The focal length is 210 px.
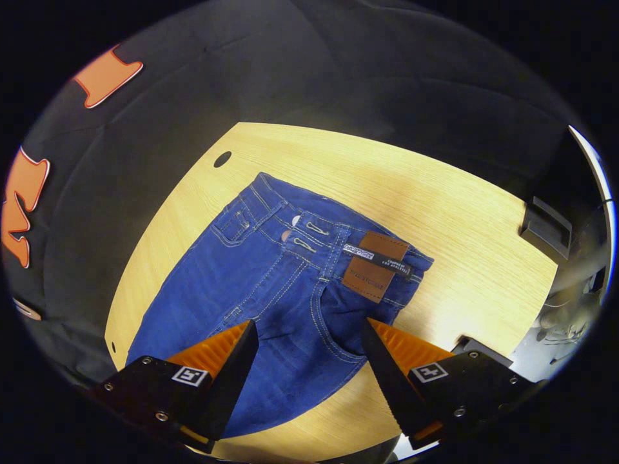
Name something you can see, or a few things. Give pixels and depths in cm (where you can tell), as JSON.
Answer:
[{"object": "waist", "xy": [334, 245], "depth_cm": 19.0}, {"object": "black block", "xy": [545, 225]}]

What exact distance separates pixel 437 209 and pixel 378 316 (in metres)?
0.162

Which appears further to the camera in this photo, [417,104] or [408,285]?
[417,104]

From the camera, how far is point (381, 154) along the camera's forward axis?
0.283 meters

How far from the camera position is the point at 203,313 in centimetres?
24.2

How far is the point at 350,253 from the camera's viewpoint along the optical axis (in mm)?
179

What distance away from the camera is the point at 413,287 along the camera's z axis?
143mm

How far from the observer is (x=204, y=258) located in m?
0.294

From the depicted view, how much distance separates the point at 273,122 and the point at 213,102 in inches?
8.42

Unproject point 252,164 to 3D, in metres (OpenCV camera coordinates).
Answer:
(-0.113, -0.155, 0.384)

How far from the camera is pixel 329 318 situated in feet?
0.558

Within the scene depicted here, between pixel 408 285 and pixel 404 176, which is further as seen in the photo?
pixel 404 176

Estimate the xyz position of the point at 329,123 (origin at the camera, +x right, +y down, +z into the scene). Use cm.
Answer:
(7.2, -42.4, 62.2)

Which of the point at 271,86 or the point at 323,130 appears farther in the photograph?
the point at 271,86

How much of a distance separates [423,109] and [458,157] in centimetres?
28.3

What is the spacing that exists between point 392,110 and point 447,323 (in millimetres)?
705

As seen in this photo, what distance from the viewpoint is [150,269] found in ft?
1.236

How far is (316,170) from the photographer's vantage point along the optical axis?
0.309 metres
